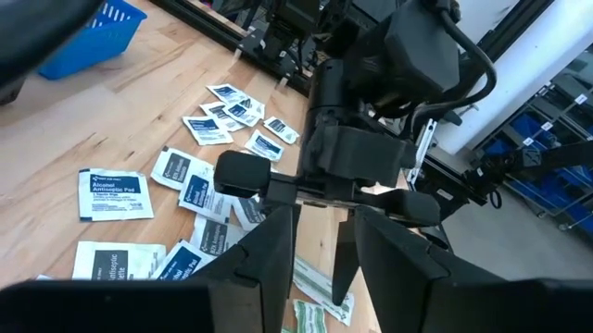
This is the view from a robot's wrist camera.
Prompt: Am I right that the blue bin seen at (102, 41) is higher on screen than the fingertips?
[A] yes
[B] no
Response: A

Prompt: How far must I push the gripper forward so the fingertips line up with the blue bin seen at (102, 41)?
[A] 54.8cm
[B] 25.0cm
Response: B

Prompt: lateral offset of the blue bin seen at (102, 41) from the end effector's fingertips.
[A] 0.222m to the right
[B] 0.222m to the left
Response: B

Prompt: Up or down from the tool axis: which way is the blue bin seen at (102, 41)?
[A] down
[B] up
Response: B

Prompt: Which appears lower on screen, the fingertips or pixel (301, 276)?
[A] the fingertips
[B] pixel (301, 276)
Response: B

